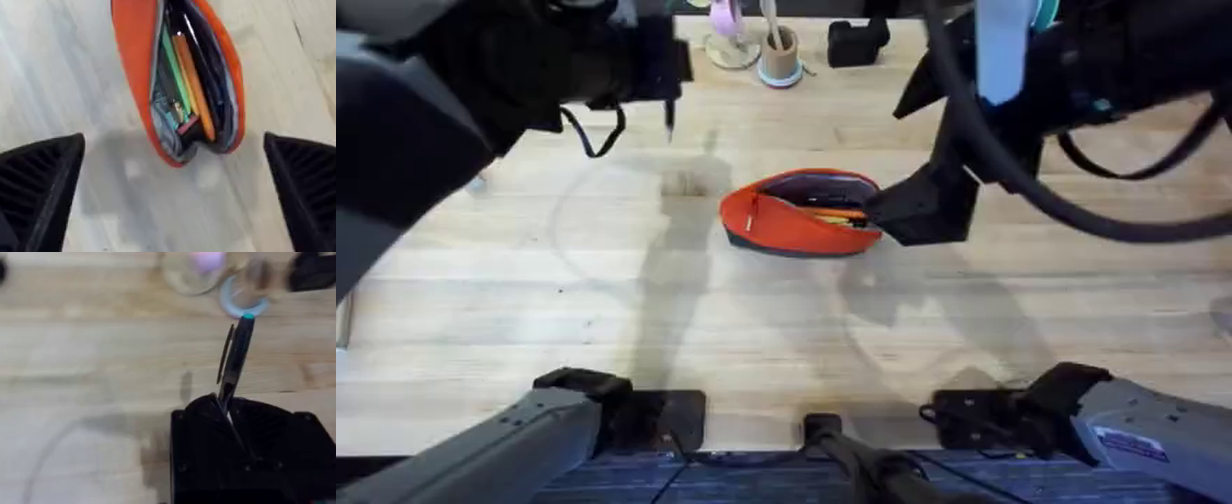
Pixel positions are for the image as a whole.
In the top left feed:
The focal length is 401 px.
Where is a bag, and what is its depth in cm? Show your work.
Position in the image: (141, 50)
Opposite edges: (122, 63), (224, 29)
Size in the image = √((224 - 122)² + (63 - 29)²) = 108 px
Real size ≈ 9.7 cm
Depth = focal length × real size / size in the image = 401 × 9.7 / 108 = 36.0 cm
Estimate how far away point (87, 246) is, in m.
0.436
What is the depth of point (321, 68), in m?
0.453
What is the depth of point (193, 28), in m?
0.390
